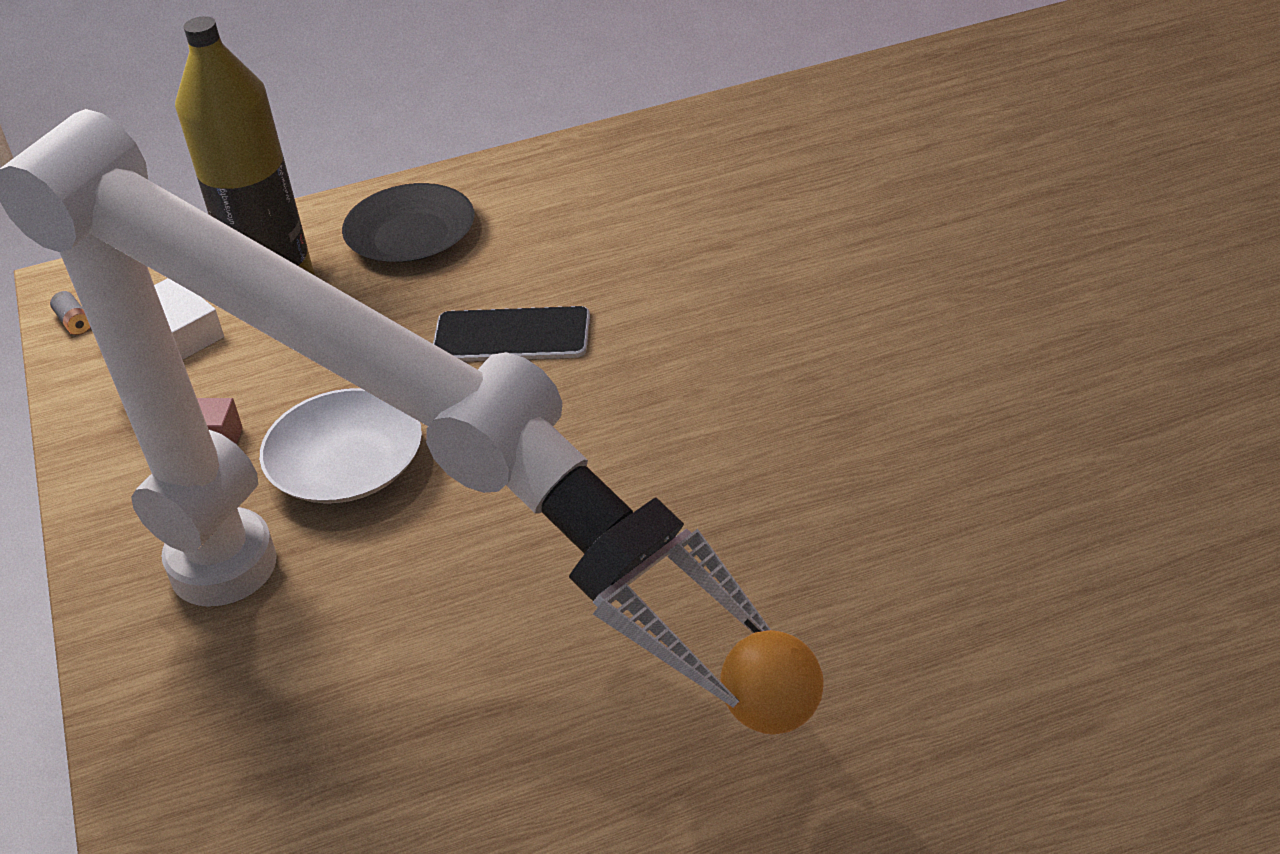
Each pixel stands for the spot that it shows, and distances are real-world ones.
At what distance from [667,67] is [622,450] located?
6.287ft

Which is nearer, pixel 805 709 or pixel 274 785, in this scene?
pixel 805 709

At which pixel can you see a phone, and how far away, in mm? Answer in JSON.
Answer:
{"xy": [514, 332], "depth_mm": 1663}

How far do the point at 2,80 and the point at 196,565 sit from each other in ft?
7.935

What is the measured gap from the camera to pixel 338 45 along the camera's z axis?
3.472m

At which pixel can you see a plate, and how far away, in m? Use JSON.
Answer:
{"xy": [408, 222], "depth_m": 1.826}

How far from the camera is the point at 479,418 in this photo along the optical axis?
118.0 cm

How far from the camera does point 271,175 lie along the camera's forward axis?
1.642 metres

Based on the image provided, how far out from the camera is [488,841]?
123.5cm

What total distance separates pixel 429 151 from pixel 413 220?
1.357 m

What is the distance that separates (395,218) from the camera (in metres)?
1.834

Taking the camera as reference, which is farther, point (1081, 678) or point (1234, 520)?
point (1234, 520)

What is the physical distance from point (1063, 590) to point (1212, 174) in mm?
637

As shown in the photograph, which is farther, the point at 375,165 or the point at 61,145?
the point at 375,165

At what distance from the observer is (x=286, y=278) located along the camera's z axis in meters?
1.186

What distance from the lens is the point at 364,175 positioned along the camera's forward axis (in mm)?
3101

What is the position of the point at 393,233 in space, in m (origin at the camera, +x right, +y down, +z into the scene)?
(-0.270, -0.212, 1.813)

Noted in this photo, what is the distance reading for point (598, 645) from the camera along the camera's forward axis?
4.482 feet

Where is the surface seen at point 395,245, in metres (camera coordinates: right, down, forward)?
(-0.266, -0.197, 1.796)
